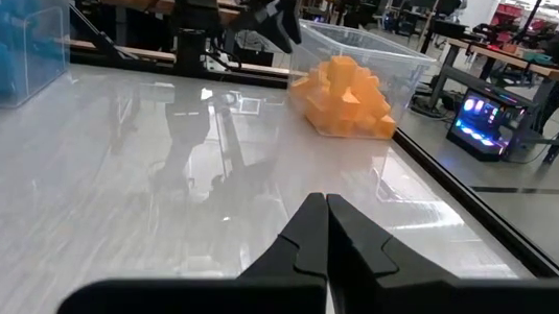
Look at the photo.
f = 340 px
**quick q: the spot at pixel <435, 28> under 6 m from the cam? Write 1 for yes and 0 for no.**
1

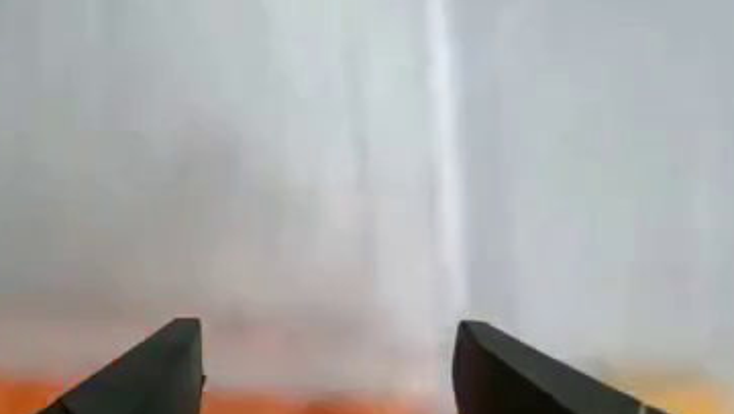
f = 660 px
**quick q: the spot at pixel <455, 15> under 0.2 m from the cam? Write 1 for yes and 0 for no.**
0

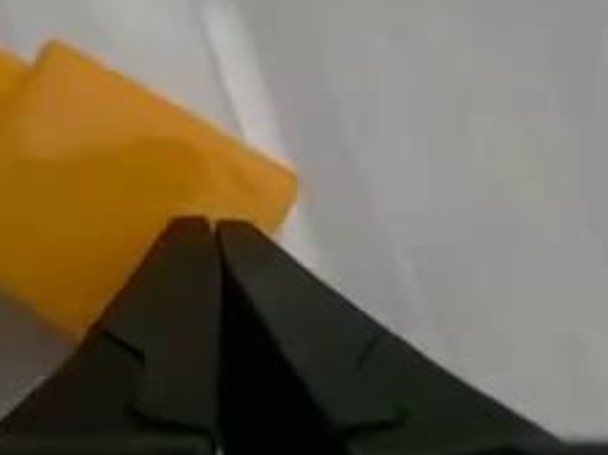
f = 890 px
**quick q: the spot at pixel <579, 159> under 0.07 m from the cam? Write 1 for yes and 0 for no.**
0

